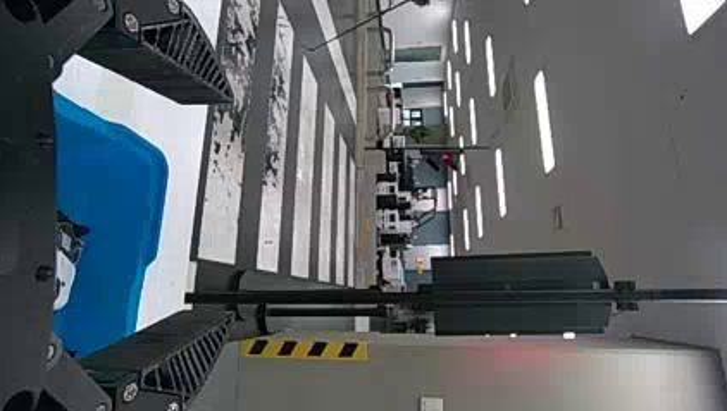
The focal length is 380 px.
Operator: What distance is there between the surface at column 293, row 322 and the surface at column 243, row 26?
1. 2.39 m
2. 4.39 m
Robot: 1
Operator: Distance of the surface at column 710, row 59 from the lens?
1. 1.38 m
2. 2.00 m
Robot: 2
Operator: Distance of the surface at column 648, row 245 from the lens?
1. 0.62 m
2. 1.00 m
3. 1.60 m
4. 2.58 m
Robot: 4
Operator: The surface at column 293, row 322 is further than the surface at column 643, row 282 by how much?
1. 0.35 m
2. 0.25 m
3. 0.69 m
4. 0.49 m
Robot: 3
